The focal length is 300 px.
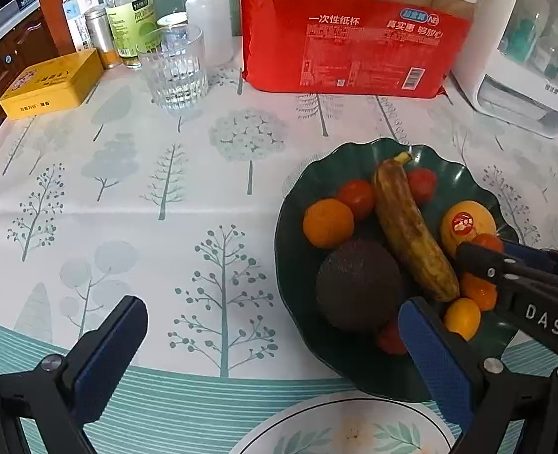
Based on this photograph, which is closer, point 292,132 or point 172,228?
point 172,228

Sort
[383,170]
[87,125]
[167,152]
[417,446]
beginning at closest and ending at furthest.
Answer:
[417,446], [383,170], [167,152], [87,125]

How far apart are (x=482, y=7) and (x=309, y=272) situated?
427 mm

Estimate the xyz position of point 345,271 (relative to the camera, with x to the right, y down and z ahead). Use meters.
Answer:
(0.042, 0.028, 0.184)

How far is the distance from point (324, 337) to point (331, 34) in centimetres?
29.0

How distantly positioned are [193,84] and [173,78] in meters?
0.03

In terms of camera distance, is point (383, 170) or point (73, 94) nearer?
point (383, 170)

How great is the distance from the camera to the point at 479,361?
0.07m

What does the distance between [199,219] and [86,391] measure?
20.9 cm

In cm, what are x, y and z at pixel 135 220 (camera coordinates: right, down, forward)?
(-13.4, -0.5, 26.0)

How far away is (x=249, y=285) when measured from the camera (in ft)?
0.78

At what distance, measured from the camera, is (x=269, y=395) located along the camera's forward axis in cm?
19.5

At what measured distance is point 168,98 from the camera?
13.02 inches

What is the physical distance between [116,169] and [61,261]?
117 mm

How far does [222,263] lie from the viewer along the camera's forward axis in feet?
0.80

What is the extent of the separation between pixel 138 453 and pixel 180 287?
0.15 m

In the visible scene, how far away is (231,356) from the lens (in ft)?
0.68

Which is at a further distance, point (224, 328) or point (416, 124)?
point (416, 124)

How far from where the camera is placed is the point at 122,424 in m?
0.17

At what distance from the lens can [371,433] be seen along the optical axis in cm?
18.0

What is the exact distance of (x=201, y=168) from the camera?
29.2 cm

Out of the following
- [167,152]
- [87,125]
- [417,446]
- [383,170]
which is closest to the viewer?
[417,446]

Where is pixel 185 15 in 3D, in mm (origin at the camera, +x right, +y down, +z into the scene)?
(-138, -315, 353)
